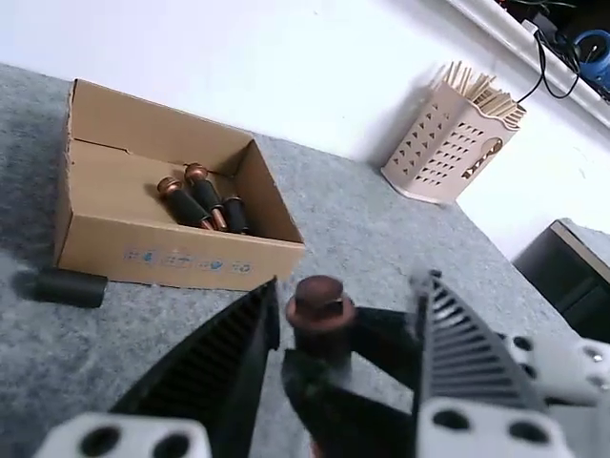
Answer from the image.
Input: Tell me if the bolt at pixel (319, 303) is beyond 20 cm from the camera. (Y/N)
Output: N.
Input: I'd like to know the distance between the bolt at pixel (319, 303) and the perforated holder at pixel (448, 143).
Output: 57.6 cm.
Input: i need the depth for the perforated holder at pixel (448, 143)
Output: 64.4 cm.
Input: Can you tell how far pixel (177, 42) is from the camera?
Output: 43.9 cm.
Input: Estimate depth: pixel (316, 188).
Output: 52.7 cm.
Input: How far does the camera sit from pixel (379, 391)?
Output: 31.4 cm.
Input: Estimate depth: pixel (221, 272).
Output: 29.2 cm.
